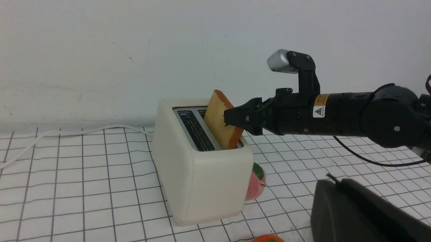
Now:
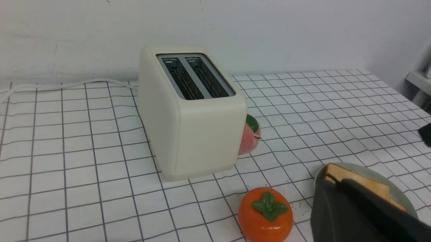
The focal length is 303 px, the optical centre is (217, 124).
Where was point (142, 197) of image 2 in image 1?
[154, 240]
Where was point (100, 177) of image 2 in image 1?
[115, 221]
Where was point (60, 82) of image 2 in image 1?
[81, 127]
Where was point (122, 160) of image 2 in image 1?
[136, 204]
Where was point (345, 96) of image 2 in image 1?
[346, 144]
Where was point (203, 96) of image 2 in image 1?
[214, 148]
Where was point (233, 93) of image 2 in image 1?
[241, 145]
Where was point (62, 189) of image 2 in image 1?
[81, 231]
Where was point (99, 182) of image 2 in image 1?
[115, 225]
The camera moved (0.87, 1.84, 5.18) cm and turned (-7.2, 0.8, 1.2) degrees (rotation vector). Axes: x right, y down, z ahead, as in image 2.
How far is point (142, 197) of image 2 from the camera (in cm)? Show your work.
In image 1: (154, 240)
Lens distortion: small
With the camera's turn undone = (154, 240) rotated by (7.2, -0.8, -1.2) degrees = (154, 200)
Shift in x = 154 - 142 = 12 px
Pixels from centre = 154 - 217 = -63 px
Depth = (focal length * move right - pixels from centre * move ahead) / shift = (303 * 0.87 - (-63) * 5.18) / 12 = (263.61 - (-326.34)) / 12 = 589.95 / 12 = 49.2 cm
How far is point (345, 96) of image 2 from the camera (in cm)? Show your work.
In image 1: (346, 144)
Lens distortion: small
With the camera's turn undone = (346, 144) rotated by (7.2, -0.8, -1.2) degrees = (341, 103)
Shift in y = 103 - 96 = 7 px, too small to triangulate
Depth by eye: about 95.2 cm
